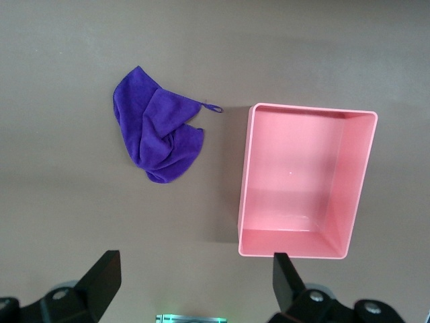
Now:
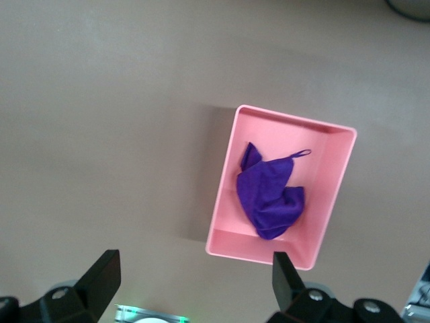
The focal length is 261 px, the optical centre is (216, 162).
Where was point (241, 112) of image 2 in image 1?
[257, 110]
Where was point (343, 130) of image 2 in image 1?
[362, 114]
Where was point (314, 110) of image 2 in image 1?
[329, 97]
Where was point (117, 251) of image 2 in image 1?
on the gripper
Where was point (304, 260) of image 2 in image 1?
[336, 249]
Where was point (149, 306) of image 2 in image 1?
[185, 312]
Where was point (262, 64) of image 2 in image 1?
[271, 58]
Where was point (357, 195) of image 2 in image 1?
[381, 177]
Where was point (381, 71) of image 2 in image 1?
[394, 47]
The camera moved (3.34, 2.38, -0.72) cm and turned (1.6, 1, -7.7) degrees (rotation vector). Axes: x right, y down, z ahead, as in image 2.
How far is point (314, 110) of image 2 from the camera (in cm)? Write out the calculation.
Match in image 1: (329, 97)
Lens distortion: small
Corrected for the turn = (329, 97) rotated by (-1.6, -1, 7.7) degrees = (330, 120)
Shift in x = 330 - 314 = 16 px
Pixels from centre = 330 - 216 = 114 px
Depth = (focal length * move right - pixels from centre * move ahead) / shift = (261 * 3.34 - 114 * (-0.72)) / 16 = (871.74 - (-82.08)) / 16 = 953.82 / 16 = 59.6 cm
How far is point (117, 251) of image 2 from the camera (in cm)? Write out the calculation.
Match in image 1: it moves with the camera, so can't triangulate
Depth: about 15.2 cm
